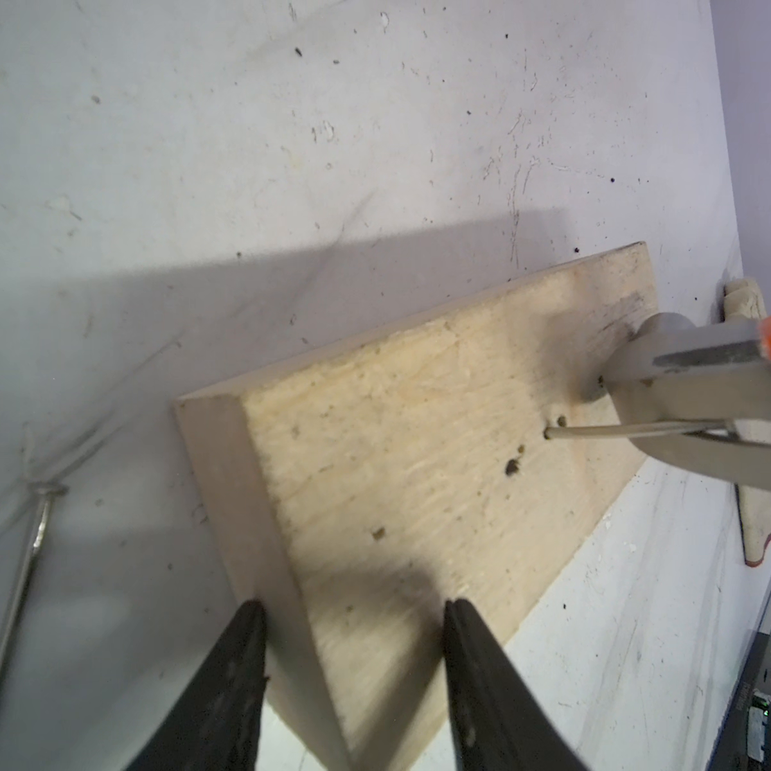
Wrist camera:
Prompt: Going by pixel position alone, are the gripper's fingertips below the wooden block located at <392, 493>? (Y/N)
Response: Y

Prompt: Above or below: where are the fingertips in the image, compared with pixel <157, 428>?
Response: Below

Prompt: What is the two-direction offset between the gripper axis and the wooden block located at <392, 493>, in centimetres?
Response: 0.7 centimetres right, 2.7 centimetres up

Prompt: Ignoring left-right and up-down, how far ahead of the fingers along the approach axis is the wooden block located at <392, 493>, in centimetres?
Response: About 0.9 centimetres

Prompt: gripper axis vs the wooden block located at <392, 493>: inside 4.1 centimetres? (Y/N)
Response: Y

